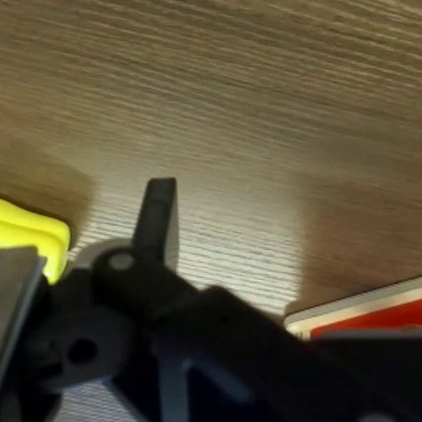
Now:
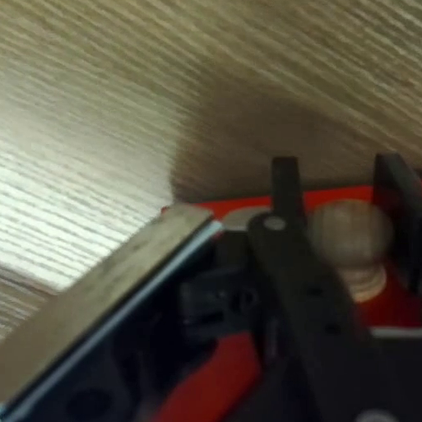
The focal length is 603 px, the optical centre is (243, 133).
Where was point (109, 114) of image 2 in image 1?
[208, 177]
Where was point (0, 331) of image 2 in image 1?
hidden
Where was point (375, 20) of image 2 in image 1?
[346, 81]
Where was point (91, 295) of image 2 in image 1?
on the gripper
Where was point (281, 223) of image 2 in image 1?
on the gripper
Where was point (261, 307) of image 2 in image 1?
on the gripper
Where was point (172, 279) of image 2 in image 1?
on the gripper
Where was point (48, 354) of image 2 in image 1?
on the gripper
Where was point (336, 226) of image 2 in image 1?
on the gripper
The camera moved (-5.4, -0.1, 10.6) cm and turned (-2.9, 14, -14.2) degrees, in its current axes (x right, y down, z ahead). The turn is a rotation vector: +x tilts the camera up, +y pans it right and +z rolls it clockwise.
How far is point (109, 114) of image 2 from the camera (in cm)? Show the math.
Same point in image 1: (208, 177)
Lens distortion: small
Without the rotation = (208, 177) rotated by (2.9, -14, 14.2) degrees = (50, 119)
Shift in x = 50 - 109 = -59 px
Pixels from centre = 50 - 243 = -193 px
Depth = (focal length · move right - pixels from centre · move ahead) / shift = (603 · (-5.4) - (-193) · 10.6) / (-59) = (-3256.2 - (-2045.8)) / (-59) = -1210.4 / (-59) = 20.5 cm
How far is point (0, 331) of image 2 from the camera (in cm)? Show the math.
Same point in image 1: hidden, so can't triangulate
Estimated depth ≈ 25.1 cm
